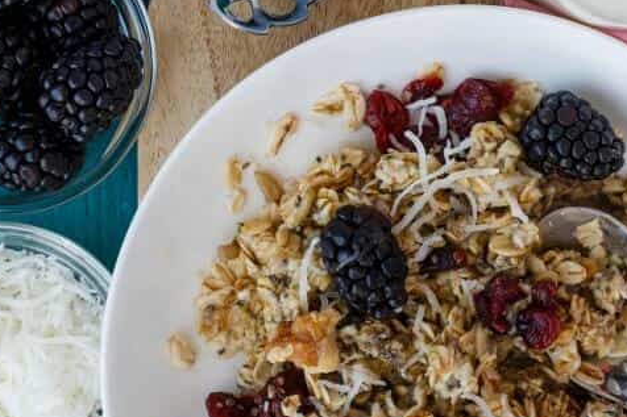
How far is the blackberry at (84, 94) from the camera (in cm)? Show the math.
Endpoints: (91, 41), (91, 140)
Actual size ≈ 2.5 cm
Apparent size = 140 - 41 = 99 px
Focal length ≈ 1760 px
Depth = focal length * actual size / apparent size = 1760 * 2.5 / 99 = 44.4 cm
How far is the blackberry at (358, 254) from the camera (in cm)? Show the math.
Endpoints: (345, 205), (385, 318)
Actual size ≈ 2.9 cm
Apparent size = sqrt((385 - 345)^2 + (318 - 205)^2) = 120 px
Depth = focal length * actual size / apparent size = 1760 * 2.9 / 120 = 42.5 cm
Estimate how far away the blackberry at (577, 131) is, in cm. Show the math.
Endpoints: (518, 142), (624, 142)
Actual size ≈ 2.6 cm
Apparent size = 624 - 518 = 106 px
Depth = focal length * actual size / apparent size = 1760 * 2.6 / 106 = 43.2 cm
